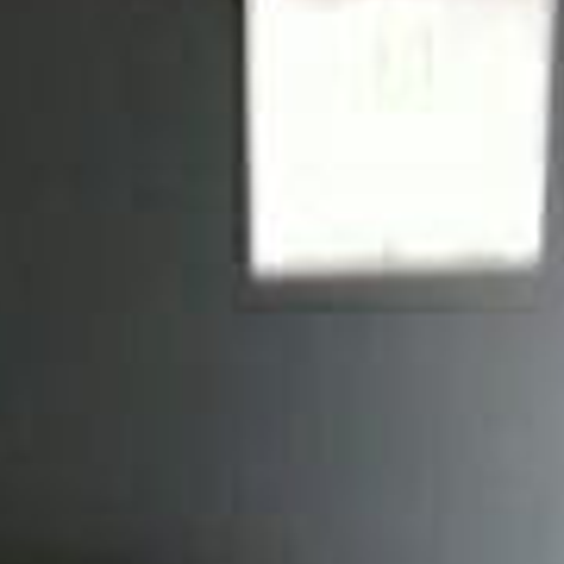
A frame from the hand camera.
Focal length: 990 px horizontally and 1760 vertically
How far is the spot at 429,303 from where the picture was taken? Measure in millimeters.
~141 millimeters
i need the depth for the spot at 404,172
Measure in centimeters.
~10.0 centimeters
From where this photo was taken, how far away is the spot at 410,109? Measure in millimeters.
~99 millimeters
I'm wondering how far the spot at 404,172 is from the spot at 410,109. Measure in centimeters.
~0.4 centimeters
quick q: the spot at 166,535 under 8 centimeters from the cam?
no
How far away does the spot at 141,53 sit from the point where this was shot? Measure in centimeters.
~12.9 centimeters
